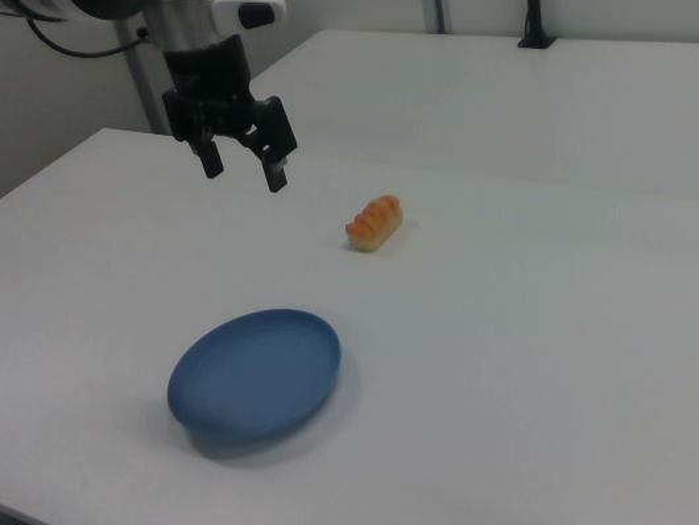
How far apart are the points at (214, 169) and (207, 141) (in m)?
0.033
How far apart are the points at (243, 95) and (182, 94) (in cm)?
5.8
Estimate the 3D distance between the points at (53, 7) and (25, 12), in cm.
5.4
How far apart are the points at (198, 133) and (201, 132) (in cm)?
0.5
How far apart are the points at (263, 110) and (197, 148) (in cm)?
12.7
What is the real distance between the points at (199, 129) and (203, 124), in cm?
1.5
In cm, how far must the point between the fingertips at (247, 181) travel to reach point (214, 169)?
4.5
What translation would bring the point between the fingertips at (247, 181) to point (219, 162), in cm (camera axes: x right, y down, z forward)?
-3.5, -2.1, 2.1
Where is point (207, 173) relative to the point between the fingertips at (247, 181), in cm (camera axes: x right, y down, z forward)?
-4.5, -0.9, 1.0
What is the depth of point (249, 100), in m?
0.797
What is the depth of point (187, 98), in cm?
77.5
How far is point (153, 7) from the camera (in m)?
0.716
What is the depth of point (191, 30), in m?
0.727
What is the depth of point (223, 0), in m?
0.727
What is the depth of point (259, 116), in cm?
77.6
